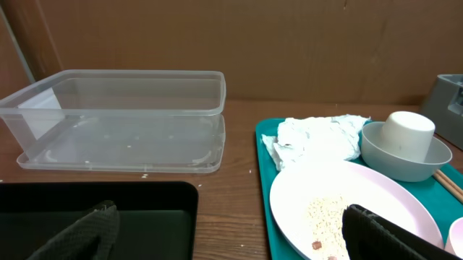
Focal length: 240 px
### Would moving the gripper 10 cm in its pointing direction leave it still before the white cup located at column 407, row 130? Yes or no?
yes

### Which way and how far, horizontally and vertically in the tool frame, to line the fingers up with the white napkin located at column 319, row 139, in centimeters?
Shift 14.3 cm right and 11.1 cm down.

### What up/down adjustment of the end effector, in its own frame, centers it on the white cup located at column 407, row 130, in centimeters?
The gripper should go 7.1 cm down.

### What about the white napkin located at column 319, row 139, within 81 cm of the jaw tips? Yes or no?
yes

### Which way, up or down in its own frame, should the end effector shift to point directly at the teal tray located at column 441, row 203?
The gripper should go down.

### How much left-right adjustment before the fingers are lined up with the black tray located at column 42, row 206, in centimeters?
Probably 23.2 cm left.

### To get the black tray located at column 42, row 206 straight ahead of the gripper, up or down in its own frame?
Shift down.

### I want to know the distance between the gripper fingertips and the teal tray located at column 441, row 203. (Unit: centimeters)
My estimate: 36.8 cm.

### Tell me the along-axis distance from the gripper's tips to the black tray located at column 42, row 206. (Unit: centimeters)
14.3 cm along the approach axis.

